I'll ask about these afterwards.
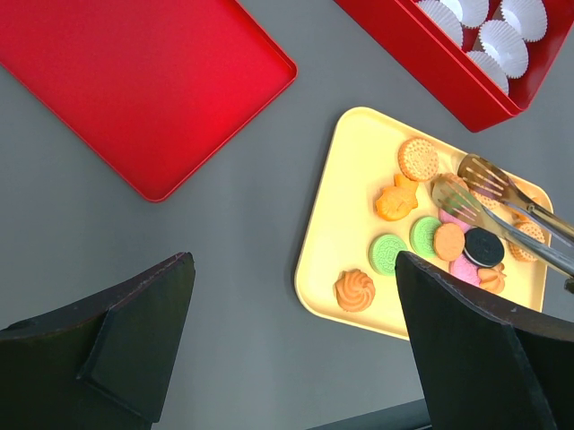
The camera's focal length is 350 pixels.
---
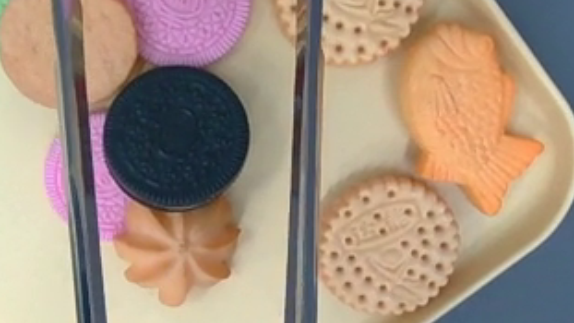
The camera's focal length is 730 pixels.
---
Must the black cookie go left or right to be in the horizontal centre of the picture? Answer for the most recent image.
right
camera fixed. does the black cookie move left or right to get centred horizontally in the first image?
left
